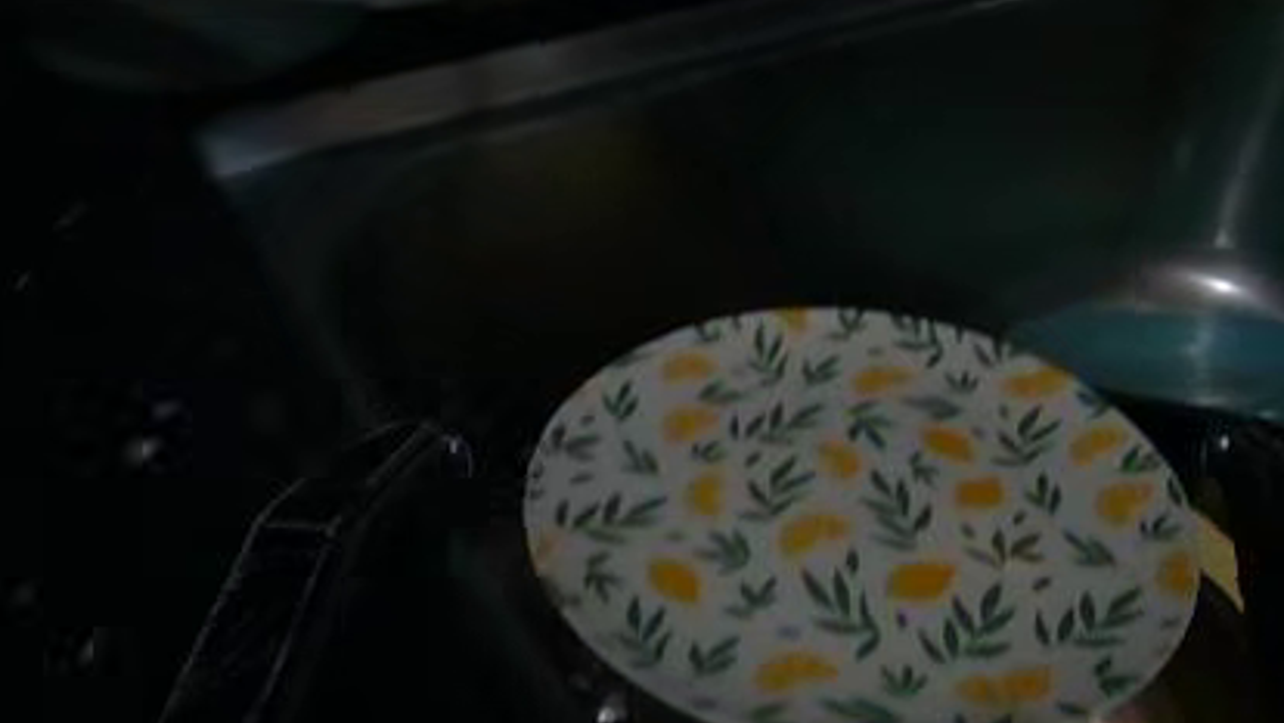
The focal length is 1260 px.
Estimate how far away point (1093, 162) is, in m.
0.599
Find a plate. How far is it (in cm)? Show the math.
Position in the image: (857, 532)
Edges: (528, 533), (1192, 533)
Apparent size = 1192 - 528 = 664 px
True size ≈ 18.7 cm
Depth = focal length × true size / apparent size = 1260 × 18.7 / 664 = 35.5 cm
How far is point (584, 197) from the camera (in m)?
0.451
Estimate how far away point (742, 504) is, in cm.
36.3
